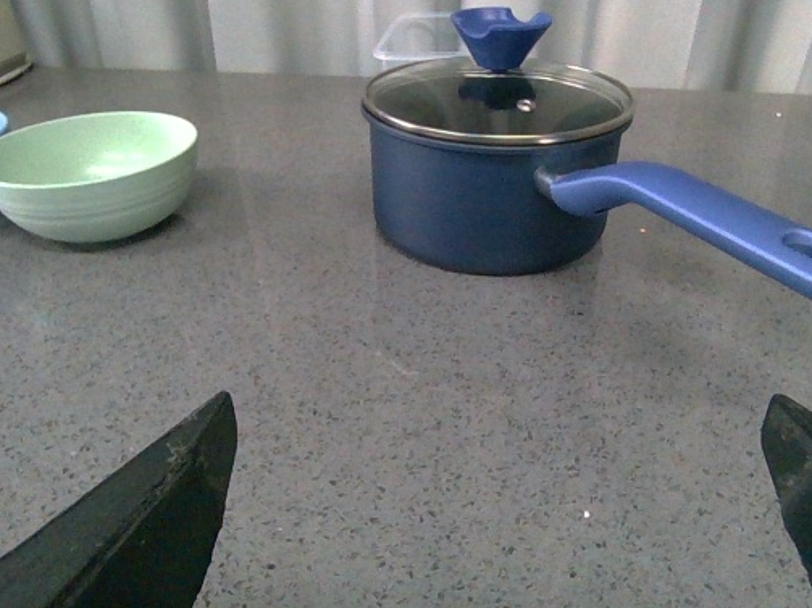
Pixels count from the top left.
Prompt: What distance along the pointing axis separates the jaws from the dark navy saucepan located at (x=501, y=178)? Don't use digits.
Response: twenty-six centimetres

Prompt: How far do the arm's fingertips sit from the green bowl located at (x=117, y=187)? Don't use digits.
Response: thirty-five centimetres

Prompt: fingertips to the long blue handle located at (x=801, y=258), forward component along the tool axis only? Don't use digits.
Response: twelve centimetres

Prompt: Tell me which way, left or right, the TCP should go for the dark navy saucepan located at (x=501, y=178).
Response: right

